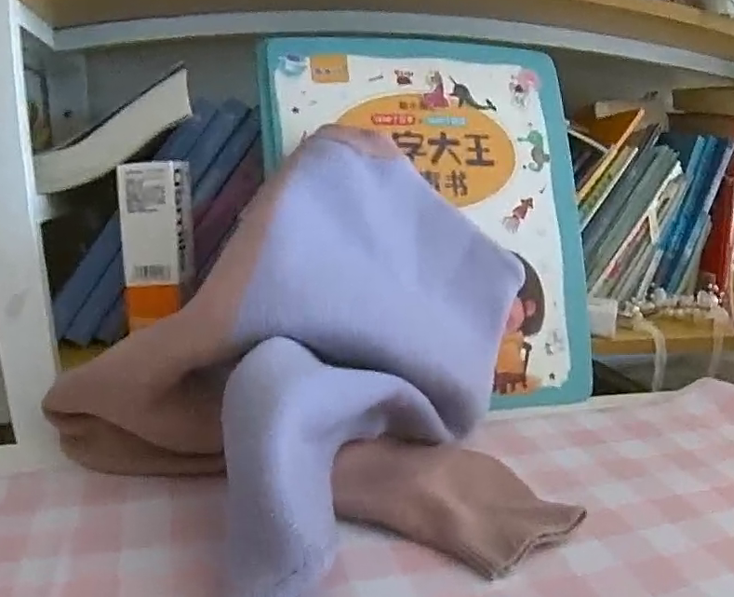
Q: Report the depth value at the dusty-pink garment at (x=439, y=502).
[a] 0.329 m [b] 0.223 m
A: a
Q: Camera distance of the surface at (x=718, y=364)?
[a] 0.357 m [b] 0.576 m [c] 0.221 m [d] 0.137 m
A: b
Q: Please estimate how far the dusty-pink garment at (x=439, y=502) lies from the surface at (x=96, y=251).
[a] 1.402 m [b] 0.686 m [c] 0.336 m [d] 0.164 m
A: c
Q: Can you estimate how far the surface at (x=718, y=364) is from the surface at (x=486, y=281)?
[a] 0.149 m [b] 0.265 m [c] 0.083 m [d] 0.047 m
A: b
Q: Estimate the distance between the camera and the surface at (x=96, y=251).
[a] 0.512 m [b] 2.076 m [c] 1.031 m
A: a
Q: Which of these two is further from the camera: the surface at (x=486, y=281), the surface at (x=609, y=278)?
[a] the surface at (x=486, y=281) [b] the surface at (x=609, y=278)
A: b
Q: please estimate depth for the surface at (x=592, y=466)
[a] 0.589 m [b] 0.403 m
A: b
